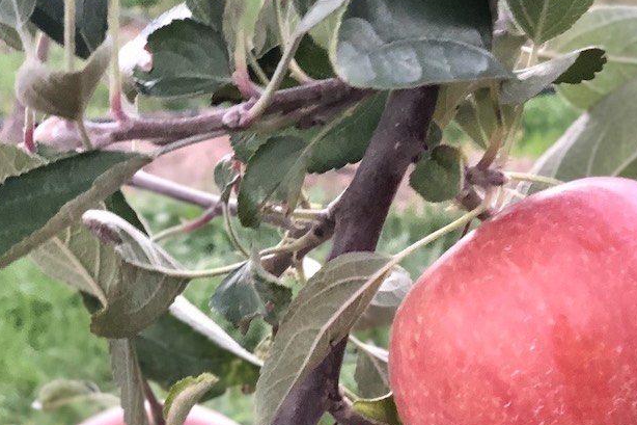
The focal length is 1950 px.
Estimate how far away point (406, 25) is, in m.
0.41
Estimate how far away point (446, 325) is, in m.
0.45
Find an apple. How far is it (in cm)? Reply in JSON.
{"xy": [571, 356], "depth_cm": 43.9}
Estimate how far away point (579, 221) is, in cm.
44.8
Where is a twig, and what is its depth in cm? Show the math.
Pixel: (232, 116)
Opposite edges: (91, 139), (365, 95)
Apparent size = √((365 − 91)² + (139 − 95)²) = 278 px
Physical size ≈ 6.2 cm
Depth = focal length × physical size / apparent size = 1950 × 6.2 / 278 = 43.5 cm
